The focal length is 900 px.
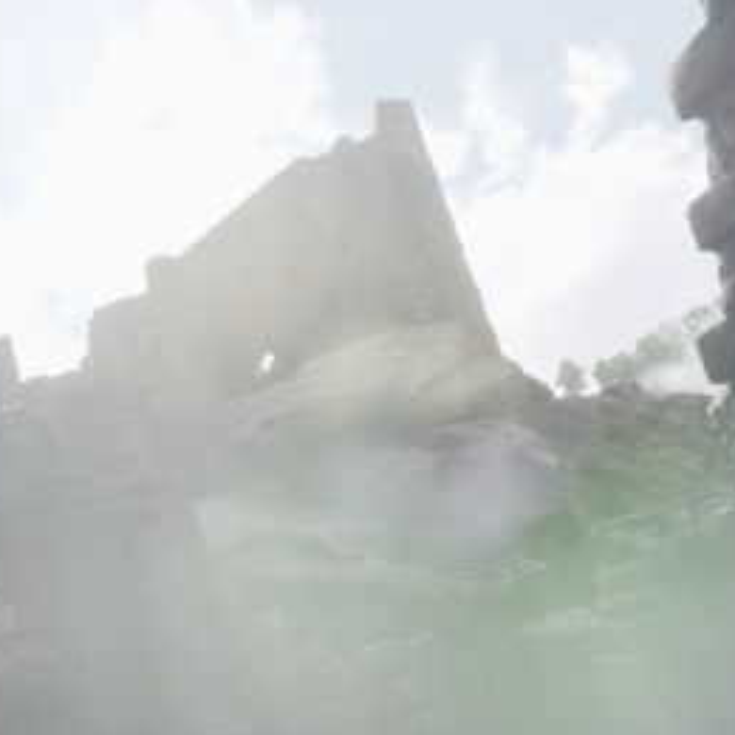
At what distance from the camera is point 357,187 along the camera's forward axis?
102 ft

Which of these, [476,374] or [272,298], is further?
[272,298]

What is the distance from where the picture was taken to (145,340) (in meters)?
26.7

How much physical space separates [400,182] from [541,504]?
16.7 m

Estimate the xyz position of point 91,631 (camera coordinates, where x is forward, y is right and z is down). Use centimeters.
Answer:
(1154, -350, 342)

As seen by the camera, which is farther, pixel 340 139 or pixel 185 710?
pixel 340 139

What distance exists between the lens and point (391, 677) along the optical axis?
12.2 m

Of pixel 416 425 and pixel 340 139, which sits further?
pixel 340 139

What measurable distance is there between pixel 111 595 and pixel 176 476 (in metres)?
1.74

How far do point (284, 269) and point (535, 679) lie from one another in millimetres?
19202

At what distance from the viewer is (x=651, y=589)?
811 centimetres

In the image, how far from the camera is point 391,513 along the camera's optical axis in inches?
740

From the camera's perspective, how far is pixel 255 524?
17.0 metres

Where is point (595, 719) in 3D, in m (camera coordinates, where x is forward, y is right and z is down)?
(10.67, 2.79, 4.33)

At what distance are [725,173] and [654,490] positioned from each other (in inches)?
581

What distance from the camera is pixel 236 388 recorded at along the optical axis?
2709cm

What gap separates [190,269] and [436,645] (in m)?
18.0

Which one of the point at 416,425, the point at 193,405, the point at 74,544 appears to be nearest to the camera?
the point at 74,544

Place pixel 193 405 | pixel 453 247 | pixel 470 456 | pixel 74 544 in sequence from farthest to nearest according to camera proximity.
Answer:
1. pixel 453 247
2. pixel 193 405
3. pixel 470 456
4. pixel 74 544

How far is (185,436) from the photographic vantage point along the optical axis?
2600 centimetres

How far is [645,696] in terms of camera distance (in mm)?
7884

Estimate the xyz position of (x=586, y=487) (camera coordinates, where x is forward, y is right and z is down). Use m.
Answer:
(19.45, 4.83, 2.69)

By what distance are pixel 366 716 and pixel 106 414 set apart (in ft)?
17.5
